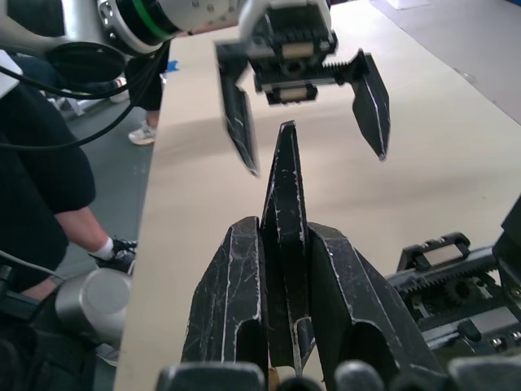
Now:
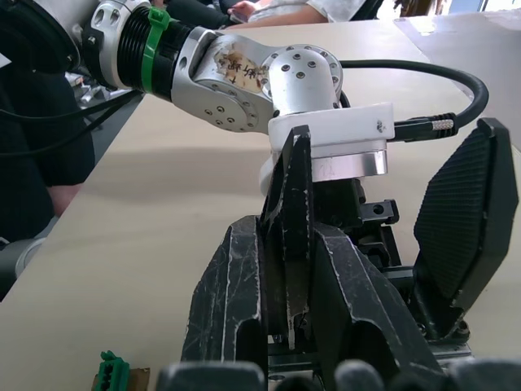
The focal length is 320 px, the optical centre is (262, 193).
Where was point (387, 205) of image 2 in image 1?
moved
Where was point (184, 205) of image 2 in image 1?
hidden
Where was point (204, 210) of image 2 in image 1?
hidden
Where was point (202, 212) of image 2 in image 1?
hidden
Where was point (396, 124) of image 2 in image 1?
moved
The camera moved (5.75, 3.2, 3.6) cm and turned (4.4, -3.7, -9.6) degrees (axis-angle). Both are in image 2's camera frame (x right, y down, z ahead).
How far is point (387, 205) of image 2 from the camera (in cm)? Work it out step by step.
Same point in image 1: it moved, so can't triangulate
Estimated depth ≈ 15.4 cm
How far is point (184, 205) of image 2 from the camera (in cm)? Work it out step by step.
Same point in image 1: hidden, so can't triangulate
Estimated depth ≈ 25.3 cm
